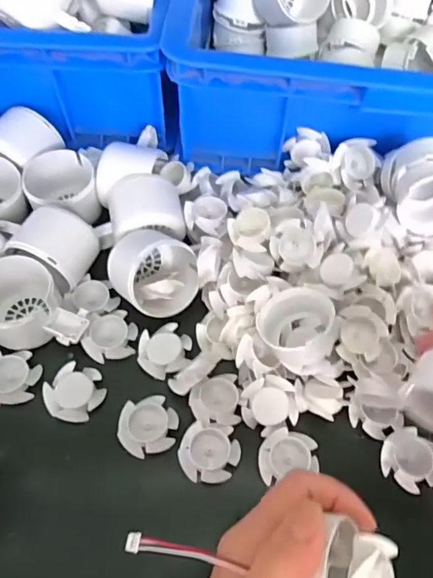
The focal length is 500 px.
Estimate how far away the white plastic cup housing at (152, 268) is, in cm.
38.7
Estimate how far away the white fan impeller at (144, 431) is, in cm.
34.8
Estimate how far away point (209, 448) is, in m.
0.333
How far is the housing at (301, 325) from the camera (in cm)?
34.8
